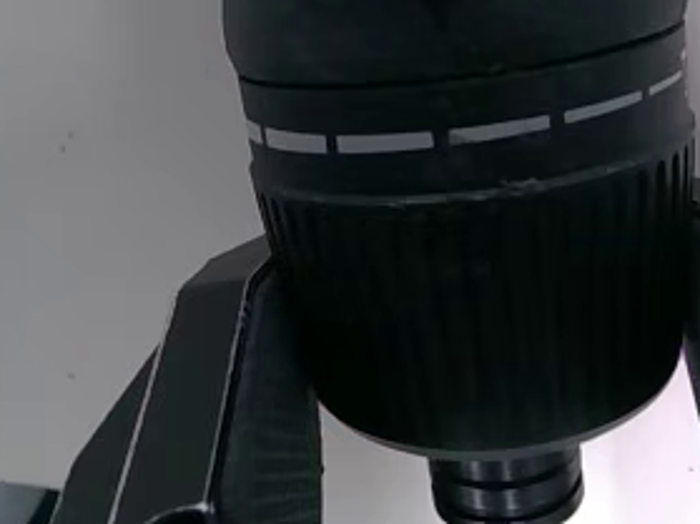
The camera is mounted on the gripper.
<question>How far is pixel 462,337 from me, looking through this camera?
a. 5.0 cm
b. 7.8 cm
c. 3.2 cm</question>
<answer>b</answer>
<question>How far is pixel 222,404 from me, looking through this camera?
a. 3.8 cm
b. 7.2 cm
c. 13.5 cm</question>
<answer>b</answer>
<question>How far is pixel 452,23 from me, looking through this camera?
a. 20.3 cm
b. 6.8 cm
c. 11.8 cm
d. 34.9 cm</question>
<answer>b</answer>
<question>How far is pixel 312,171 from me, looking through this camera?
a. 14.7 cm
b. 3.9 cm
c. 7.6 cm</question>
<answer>c</answer>
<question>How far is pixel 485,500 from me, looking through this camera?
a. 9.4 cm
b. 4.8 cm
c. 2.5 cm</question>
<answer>a</answer>
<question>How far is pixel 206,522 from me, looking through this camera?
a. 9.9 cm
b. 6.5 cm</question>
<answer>b</answer>
